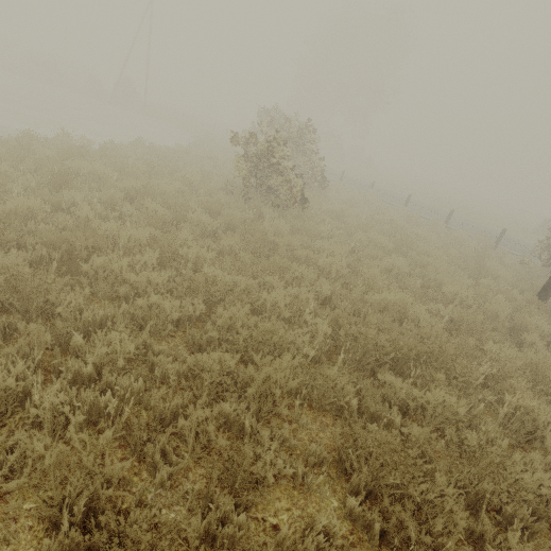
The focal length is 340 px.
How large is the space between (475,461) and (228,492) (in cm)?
249

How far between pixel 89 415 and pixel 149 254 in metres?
2.68

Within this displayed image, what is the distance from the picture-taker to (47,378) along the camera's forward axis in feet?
10.9

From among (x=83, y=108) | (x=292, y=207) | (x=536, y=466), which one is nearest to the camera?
(x=536, y=466)

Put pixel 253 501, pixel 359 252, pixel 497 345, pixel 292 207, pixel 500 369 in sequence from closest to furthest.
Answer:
pixel 253 501, pixel 500 369, pixel 497 345, pixel 359 252, pixel 292 207

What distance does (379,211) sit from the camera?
615 inches

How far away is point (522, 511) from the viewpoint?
3.42m

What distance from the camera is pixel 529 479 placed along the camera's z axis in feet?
11.9

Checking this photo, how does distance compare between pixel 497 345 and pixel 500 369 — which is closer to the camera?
pixel 500 369

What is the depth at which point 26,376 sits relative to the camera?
293cm

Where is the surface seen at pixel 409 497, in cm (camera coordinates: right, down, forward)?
(116, 194, 313)

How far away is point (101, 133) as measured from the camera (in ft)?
60.7

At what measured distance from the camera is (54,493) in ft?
7.39

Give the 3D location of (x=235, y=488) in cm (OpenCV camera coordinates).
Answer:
(-35, 181, 294)

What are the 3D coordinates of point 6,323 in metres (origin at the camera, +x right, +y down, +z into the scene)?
(-2.96, 0.52, 3.55)

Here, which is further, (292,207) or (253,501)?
(292,207)

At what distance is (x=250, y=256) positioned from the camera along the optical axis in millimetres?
6553

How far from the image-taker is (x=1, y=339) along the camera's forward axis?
3.41 metres

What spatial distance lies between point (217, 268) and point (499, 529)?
15.6 feet

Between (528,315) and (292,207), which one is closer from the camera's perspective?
(528,315)
